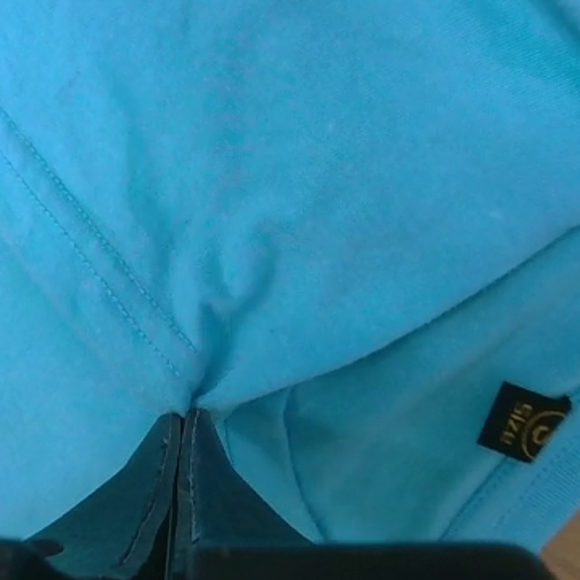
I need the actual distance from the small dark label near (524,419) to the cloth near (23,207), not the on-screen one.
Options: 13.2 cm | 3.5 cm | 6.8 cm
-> 13.2 cm
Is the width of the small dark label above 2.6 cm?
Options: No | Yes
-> No
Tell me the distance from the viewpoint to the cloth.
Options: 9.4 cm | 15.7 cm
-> 15.7 cm
